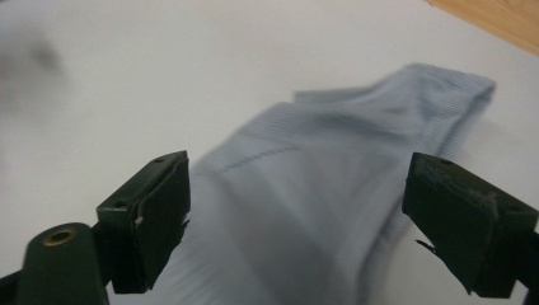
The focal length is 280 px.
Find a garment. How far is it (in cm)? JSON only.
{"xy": [298, 220], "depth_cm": 17.1}
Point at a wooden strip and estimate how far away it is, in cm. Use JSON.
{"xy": [507, 17], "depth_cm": 26.7}
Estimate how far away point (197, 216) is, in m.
0.184
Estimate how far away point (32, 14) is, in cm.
34.1
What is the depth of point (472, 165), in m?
0.184
